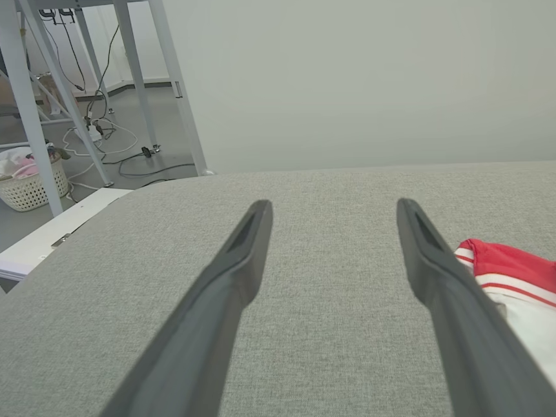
[request] Between the surface at x=392, y=12 and the surface at x=23, y=302, which is further from where the shot was taken?
[reply] Farther: the surface at x=392, y=12
[request] What's the range from the camera to the surface at x=278, y=4? (Unit: centimeters)
[reply] It's 55.9 cm away.
[request] I'm checking: the surface at x=251, y=166 further than 30 cm from the camera? Answer yes or no.
[reply] Yes.
